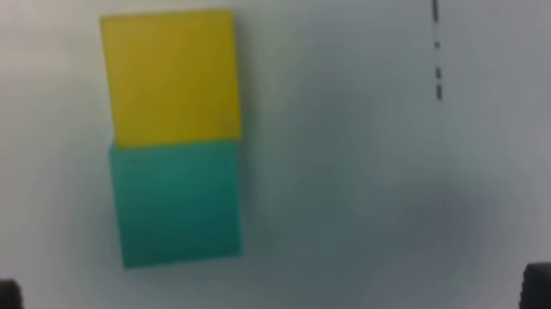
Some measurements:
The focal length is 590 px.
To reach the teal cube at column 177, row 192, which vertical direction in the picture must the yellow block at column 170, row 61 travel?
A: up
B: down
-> B
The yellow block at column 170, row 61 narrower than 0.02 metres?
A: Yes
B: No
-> B
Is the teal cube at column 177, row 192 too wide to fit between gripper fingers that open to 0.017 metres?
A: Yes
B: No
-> A
